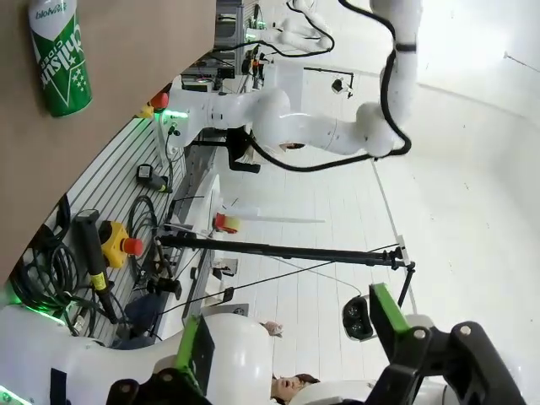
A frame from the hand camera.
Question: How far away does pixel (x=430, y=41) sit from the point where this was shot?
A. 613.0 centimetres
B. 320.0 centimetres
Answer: B.

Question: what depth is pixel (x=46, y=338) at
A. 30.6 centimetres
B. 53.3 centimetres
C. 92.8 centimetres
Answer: A.

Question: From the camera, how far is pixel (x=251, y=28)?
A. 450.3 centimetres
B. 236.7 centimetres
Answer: B.

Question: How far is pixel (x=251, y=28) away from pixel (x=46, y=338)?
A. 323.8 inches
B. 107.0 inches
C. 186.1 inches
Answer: B.

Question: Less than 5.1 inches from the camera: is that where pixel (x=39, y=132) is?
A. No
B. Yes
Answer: A.

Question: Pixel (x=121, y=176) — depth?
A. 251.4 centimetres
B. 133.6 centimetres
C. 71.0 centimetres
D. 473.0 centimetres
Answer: C.

